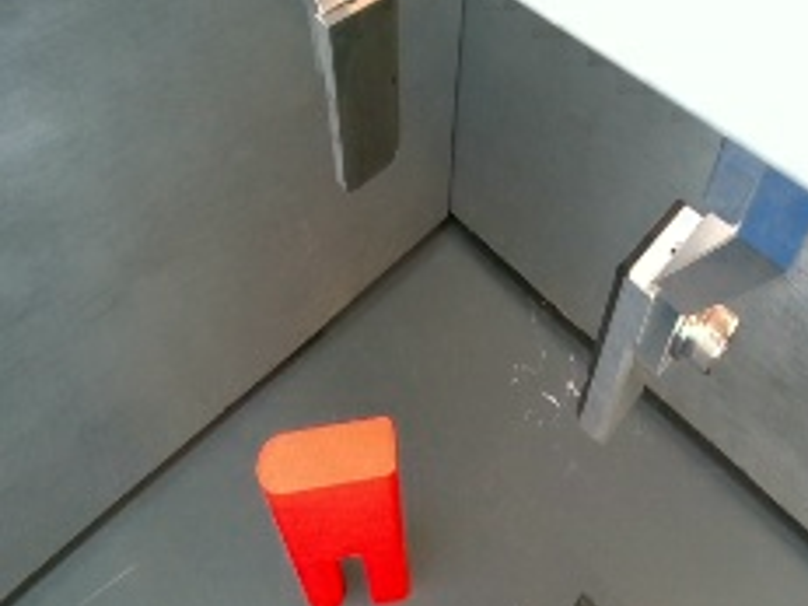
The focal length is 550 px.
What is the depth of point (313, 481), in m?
0.20
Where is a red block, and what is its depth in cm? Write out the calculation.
Location: (334, 492)
Opposite edges: (277, 527), (401, 506)
Span in pixels = √((401 - 277)² + (527 - 506)²) = 126 px
Physical span ≈ 5.0 cm
Depth = focal length · physical span / span in pixels = 550 · 5.0 / 126 = 21.8 cm
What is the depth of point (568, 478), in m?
0.32
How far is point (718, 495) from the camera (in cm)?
31.3
